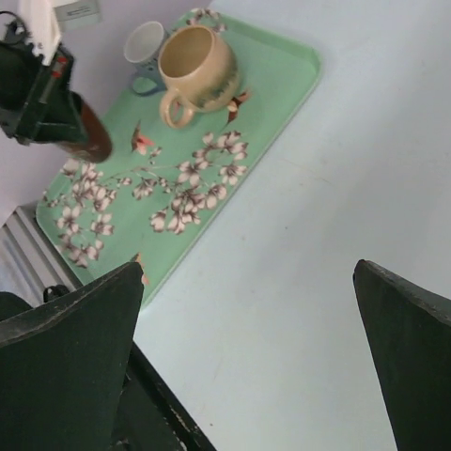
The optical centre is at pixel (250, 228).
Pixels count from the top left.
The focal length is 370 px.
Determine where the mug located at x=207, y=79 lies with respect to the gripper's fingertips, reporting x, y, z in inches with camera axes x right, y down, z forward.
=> -2.1, -8.0, 12.2
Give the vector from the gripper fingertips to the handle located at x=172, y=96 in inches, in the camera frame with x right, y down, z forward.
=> -3.9, -7.3, 12.6
